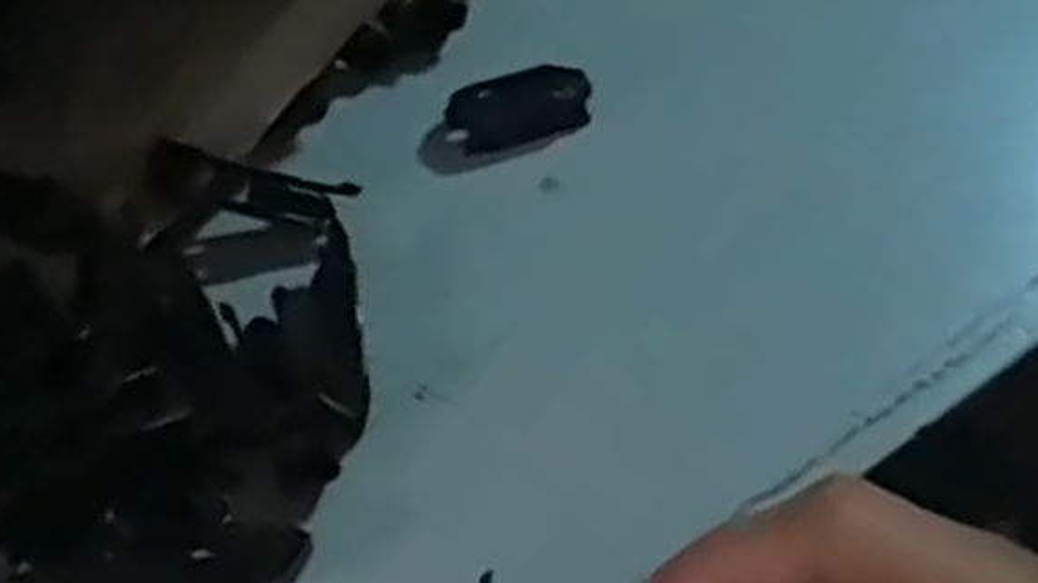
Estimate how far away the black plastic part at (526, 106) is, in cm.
46.5
